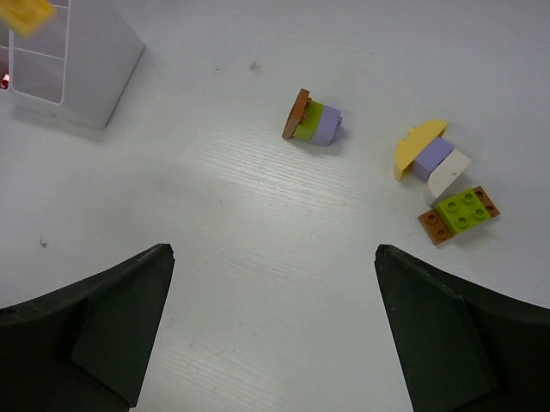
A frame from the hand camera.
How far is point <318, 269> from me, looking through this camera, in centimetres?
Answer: About 34.1 centimetres from the camera.
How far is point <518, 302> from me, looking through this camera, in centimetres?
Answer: About 8.0 centimetres from the camera.
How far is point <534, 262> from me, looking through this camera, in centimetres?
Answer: About 29.5 centimetres from the camera.
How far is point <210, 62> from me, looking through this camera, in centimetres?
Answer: About 44.2 centimetres from the camera.
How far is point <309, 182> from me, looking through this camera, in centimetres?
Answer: About 36.7 centimetres from the camera.
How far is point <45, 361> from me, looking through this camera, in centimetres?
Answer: About 7.0 centimetres from the camera.
